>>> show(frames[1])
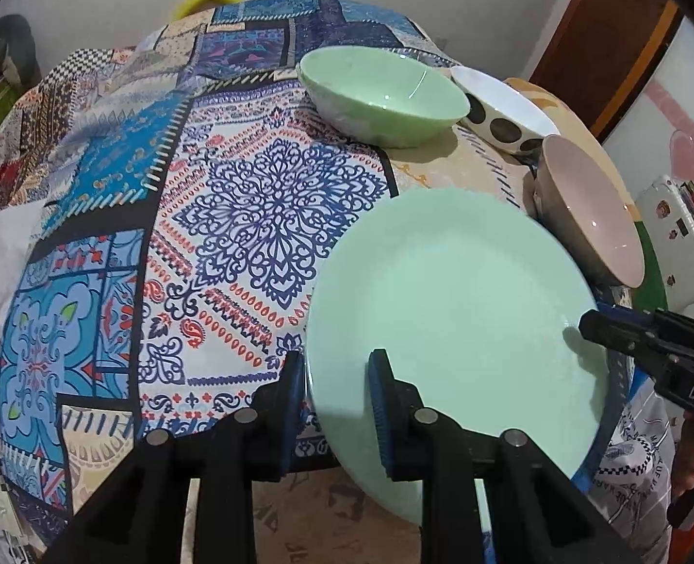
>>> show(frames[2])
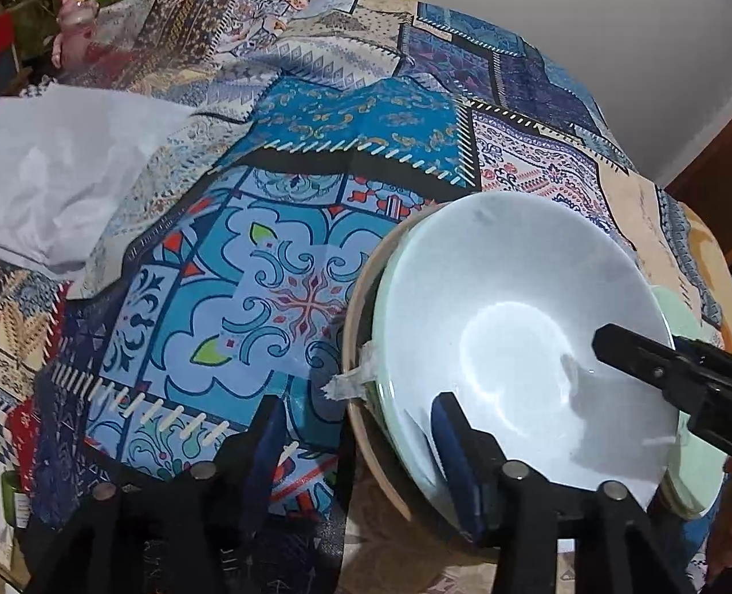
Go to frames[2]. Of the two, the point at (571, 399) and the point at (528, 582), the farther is the point at (571, 399).
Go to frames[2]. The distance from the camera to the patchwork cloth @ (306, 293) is 16.8 centimetres.
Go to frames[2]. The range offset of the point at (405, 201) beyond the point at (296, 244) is 3.0 centimetres.
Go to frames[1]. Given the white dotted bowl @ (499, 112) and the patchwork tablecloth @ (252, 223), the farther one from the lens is the white dotted bowl.
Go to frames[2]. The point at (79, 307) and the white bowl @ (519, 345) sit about 31.2 centimetres from each other.
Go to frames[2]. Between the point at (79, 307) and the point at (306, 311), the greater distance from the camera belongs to the point at (79, 307).
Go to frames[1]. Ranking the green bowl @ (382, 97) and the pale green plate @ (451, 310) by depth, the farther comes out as the green bowl.
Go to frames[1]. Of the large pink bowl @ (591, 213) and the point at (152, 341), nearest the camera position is the point at (152, 341).
